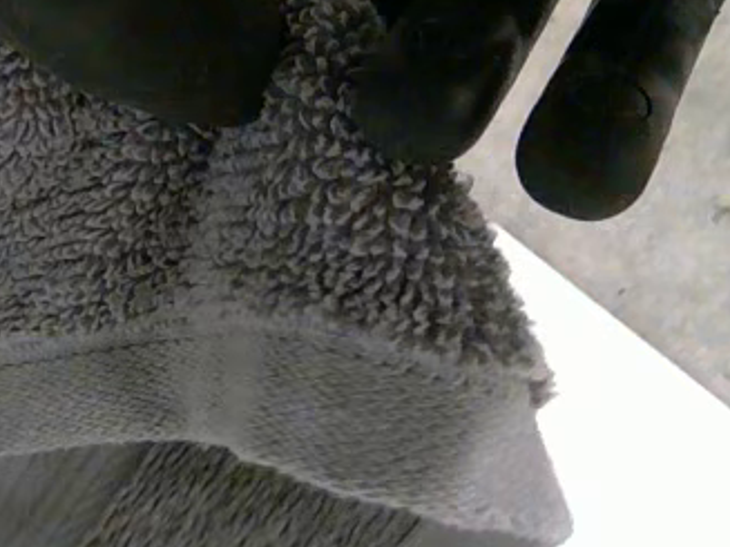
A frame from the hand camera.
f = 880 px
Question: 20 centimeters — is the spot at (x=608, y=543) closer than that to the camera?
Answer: no

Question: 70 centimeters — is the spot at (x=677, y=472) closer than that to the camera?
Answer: yes

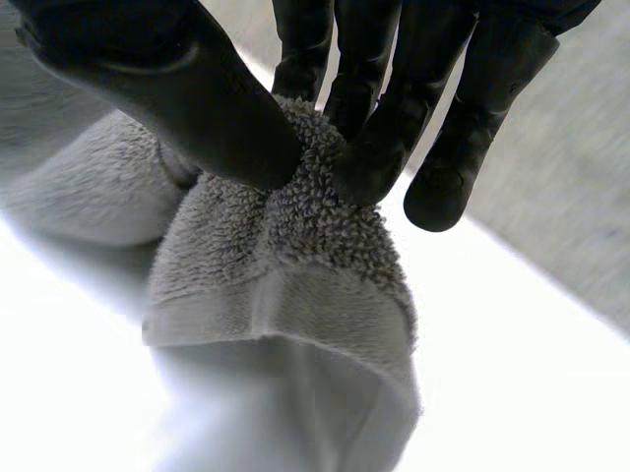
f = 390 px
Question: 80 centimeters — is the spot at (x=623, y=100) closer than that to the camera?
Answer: yes

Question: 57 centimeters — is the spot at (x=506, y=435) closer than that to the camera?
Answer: yes

